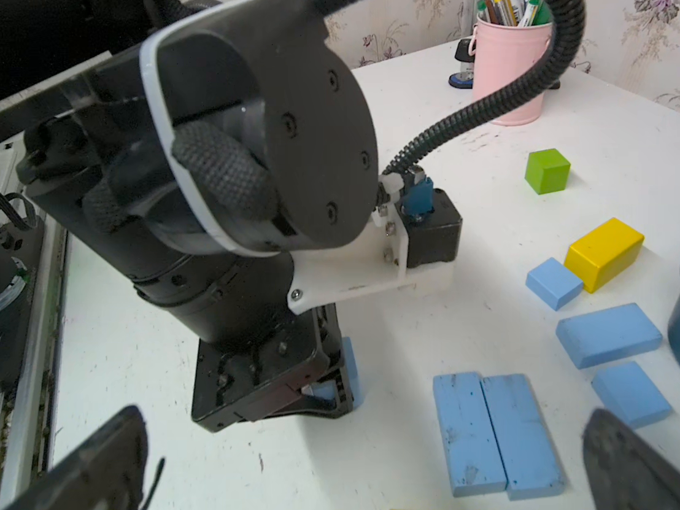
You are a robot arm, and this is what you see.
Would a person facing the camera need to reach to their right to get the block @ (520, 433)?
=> no
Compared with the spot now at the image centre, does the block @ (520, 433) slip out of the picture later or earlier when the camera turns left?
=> earlier
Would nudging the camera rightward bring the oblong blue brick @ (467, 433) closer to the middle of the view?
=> yes
